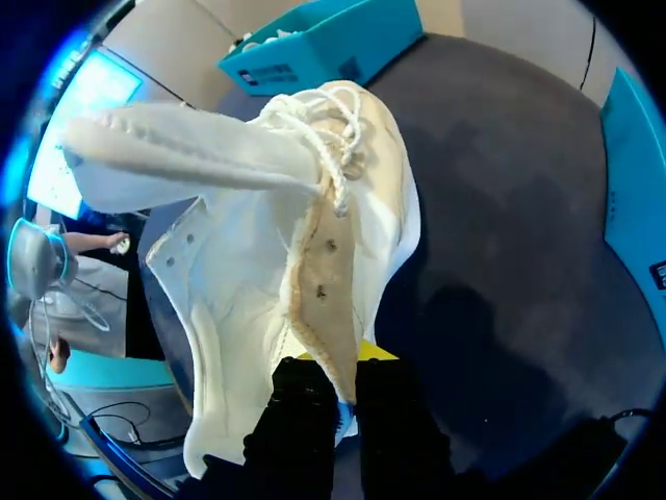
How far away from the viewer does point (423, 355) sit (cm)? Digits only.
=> 18.2
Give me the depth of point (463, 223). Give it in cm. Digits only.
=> 19.3
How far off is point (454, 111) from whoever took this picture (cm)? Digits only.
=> 21.7
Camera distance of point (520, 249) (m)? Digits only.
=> 0.165
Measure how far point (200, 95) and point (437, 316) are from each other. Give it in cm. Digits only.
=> 198.5
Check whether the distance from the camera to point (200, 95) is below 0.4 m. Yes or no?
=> No.
